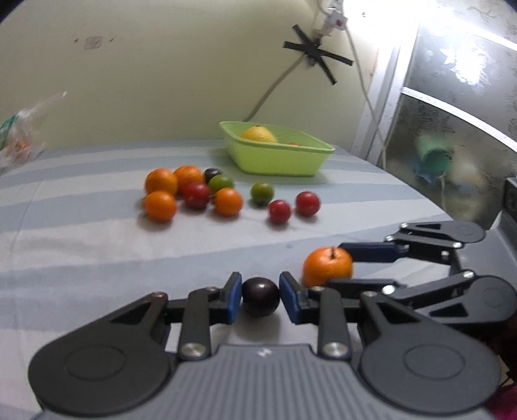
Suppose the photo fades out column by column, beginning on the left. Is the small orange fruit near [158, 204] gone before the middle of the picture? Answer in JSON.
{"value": "yes"}

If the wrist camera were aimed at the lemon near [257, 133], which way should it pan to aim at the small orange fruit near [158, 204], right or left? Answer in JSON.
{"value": "left"}

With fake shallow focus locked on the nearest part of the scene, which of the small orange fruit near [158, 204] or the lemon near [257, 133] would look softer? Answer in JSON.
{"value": "the lemon"}

